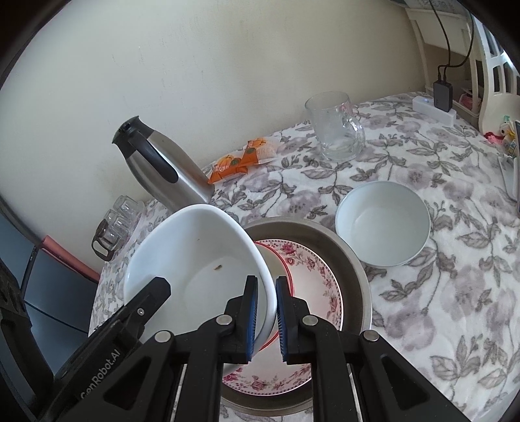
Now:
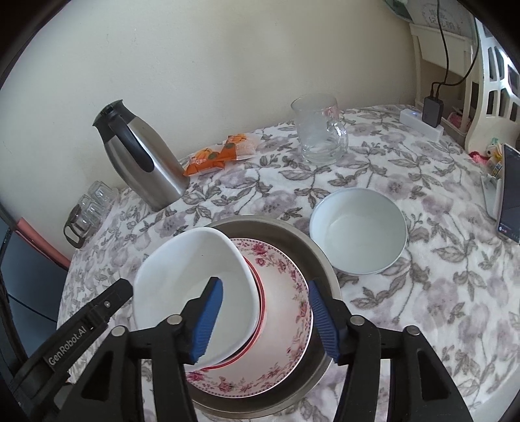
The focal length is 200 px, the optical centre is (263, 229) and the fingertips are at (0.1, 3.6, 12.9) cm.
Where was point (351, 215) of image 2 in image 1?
[375, 209]
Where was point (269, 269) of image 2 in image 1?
[299, 267]
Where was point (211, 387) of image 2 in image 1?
[244, 386]
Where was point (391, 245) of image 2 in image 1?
[416, 235]
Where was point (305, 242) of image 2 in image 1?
[333, 239]
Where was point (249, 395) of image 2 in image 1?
[281, 392]
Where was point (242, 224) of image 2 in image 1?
[270, 226]
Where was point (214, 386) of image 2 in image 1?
[247, 385]
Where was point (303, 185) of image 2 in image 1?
[326, 183]
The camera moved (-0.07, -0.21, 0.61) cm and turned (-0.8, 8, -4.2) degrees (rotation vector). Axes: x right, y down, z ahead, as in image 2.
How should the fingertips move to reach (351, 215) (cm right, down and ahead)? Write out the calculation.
Same point in image 1: (375, 209)
Lens distortion: too large to triangulate
Depth ≈ 23.8 cm
Right of the camera ≈ 11.3 cm
Down from the camera ≈ -1.7 cm
Offset = (right, down, depth) − fingertips = (11.3, -1.7, 23.8) − (0.1, 3.6, 12.9) = (11.2, -5.3, 10.9) cm
If I closed now, would that point be between the fingertips? no
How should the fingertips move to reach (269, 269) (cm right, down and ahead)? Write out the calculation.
Same point in image 1: (299, 267)
Lens distortion: small
With the camera's turn undone = (299, 267) rotated by (0.8, -8, 4.2) degrees = (268, 265)
Shift in y = 265 − 269 = -4 px, too small to triangulate
Depth ≈ 22.2 cm
Right of the camera = (x − centre x) × depth ÷ focal length = (269 − 263) × 22.2 ÷ 200 = 0.7 cm
Down from the camera = (y − centre y) × depth ÷ focal length = (269 − 229) × 22.2 ÷ 200 = 4.4 cm
Offset = (right, down, depth) − fingertips = (0.7, 4.4, 22.2) − (0.1, 3.6, 12.9) = (0.6, 0.8, 9.3) cm
If I closed now, would that point be between the fingertips? no
